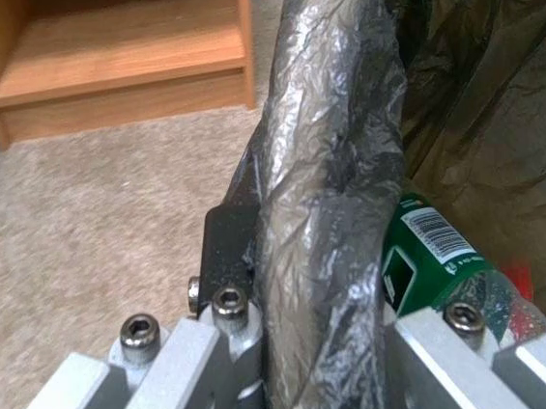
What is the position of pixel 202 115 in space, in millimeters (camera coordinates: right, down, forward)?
(-113, -106, 735)

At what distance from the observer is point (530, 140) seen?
0.236 metres

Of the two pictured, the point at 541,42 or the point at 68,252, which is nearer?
the point at 541,42

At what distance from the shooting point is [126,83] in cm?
68.5

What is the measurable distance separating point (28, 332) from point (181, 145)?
0.933 ft

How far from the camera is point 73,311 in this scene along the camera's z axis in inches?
20.60

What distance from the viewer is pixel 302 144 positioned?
0.363 feet

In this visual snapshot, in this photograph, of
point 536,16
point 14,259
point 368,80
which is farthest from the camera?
point 14,259

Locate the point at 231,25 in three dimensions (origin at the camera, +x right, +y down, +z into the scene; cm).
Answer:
(-7.0, -22.2, 76.3)

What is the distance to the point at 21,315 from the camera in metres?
0.517

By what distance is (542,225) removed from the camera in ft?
0.779

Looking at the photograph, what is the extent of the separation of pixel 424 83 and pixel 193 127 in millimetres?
538

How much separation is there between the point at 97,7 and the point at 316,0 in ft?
2.551

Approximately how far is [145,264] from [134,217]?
0.213 ft

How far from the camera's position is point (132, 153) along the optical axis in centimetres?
67.7

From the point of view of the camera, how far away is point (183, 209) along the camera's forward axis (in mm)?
618

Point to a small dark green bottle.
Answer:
(424, 250)

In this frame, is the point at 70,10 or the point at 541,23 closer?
the point at 541,23
